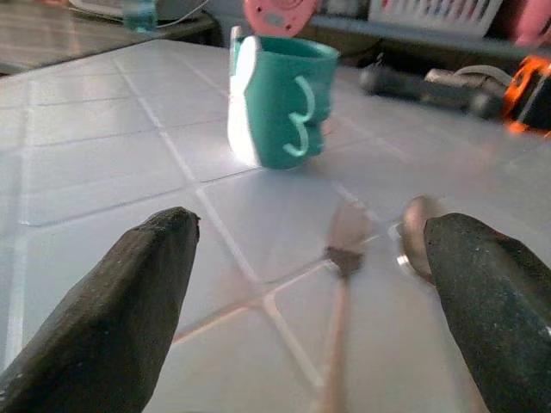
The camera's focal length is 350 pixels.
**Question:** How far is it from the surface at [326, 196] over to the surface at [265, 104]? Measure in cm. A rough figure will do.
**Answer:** It's about 8 cm.

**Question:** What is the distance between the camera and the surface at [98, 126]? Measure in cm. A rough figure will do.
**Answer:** I'd say 33 cm.

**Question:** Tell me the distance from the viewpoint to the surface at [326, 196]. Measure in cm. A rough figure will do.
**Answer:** That's 27 cm.

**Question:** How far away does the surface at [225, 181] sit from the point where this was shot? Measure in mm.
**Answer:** Close to 274 mm.

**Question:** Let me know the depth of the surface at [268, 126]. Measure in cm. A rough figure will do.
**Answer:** Estimated at 26 cm.

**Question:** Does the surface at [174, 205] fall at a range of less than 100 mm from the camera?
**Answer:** No.

